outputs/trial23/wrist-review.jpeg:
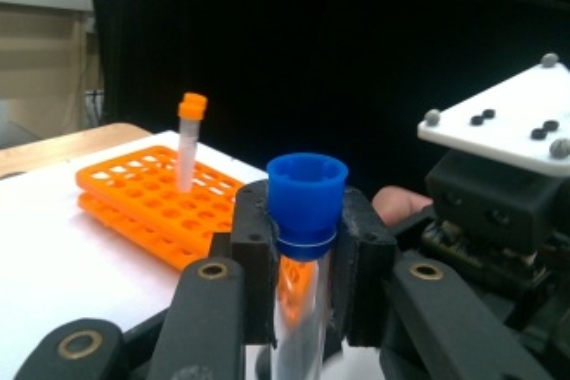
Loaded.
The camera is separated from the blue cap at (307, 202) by 8.7 cm.
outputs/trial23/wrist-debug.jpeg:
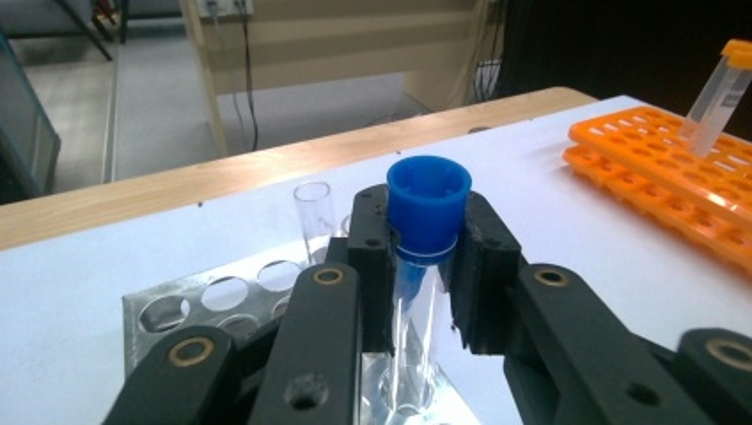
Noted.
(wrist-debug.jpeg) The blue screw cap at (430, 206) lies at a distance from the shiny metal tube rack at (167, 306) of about 12.4 cm.
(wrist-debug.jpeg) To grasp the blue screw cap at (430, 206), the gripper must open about 1.8 cm.
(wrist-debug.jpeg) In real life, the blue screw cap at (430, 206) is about 2.7 cm long.
